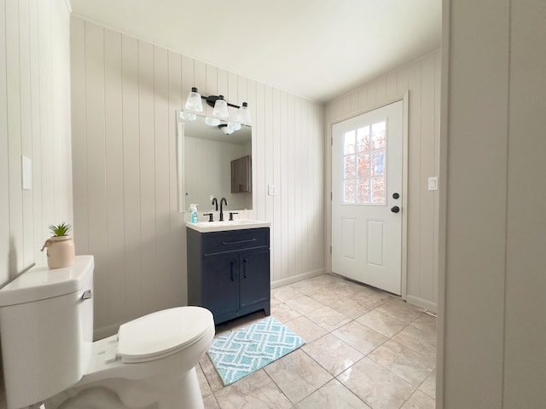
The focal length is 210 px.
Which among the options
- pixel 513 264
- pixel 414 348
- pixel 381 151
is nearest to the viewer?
pixel 513 264

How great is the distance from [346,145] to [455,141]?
2093mm

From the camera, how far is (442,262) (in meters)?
0.65

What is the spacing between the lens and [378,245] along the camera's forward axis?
233 cm

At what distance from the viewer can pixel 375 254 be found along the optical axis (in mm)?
2354

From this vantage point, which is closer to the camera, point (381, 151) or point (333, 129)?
point (381, 151)

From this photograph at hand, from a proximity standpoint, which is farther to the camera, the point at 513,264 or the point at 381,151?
the point at 381,151

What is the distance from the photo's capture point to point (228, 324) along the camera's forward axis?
5.80ft

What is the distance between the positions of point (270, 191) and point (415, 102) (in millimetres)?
1665

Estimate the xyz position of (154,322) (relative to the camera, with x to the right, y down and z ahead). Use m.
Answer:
(-0.57, 0.57, 1.02)

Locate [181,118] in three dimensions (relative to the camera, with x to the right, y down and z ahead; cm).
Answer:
(-82, -77, 188)

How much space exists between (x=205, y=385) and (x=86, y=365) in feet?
2.18

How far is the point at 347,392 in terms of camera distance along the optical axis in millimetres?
1131

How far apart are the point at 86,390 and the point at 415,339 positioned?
194cm

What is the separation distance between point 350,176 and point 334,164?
28 cm

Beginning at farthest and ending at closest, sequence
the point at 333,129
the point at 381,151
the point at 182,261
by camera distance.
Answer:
the point at 333,129, the point at 381,151, the point at 182,261

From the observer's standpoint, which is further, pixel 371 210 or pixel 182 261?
pixel 371 210

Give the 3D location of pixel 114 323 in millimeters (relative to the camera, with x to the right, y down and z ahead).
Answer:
(-1230, 925, 1633)

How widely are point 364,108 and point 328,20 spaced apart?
3.62 ft

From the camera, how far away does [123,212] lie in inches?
65.2

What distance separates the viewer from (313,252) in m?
2.81

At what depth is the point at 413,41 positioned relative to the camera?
5.76 feet

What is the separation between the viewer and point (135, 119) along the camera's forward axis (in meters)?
1.69
